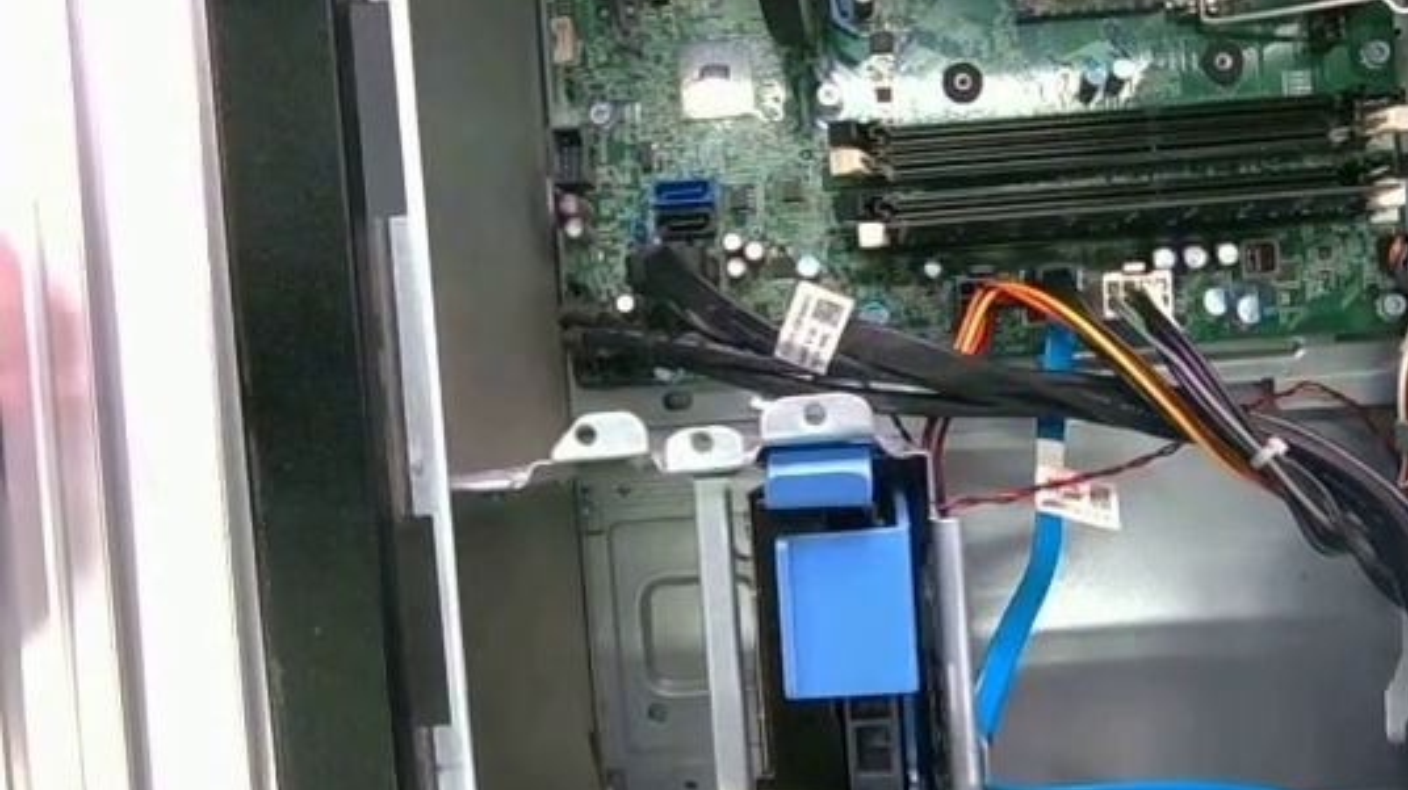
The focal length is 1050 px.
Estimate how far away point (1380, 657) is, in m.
0.32
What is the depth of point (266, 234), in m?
0.15
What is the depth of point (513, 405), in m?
0.24
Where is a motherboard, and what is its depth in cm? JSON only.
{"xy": [883, 56], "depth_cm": 29.9}
